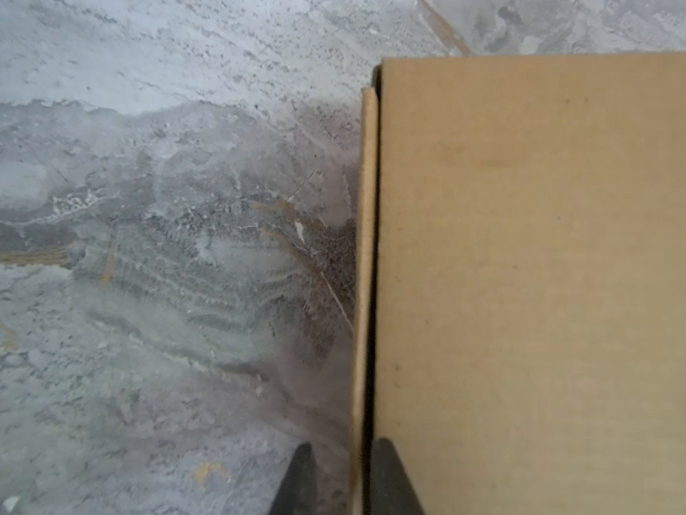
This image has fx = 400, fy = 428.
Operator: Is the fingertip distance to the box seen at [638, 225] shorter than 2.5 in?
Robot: no
